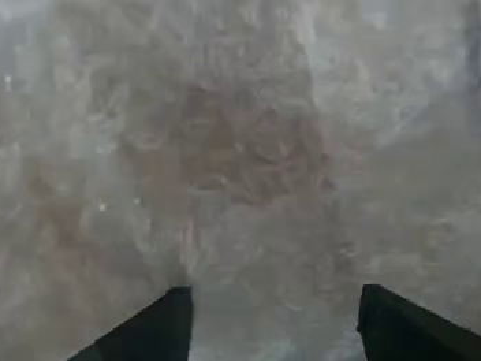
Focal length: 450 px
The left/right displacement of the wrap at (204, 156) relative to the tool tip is 1.6cm left.
